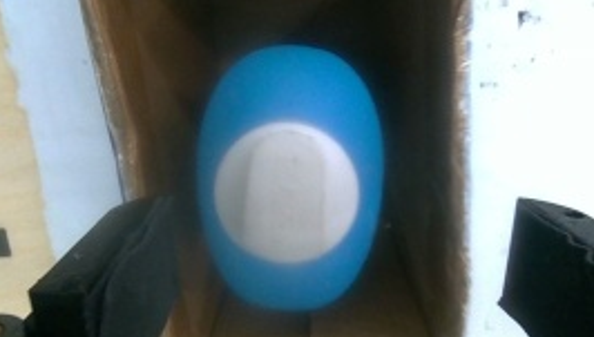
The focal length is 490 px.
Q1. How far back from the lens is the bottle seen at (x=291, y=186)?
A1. The distance between the camera and the bottle seen at (x=291, y=186) comes out to 4.5 in.

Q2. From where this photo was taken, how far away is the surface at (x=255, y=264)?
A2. Along the camera's viewing axis, the surface at (x=255, y=264) is 4.8 in out.

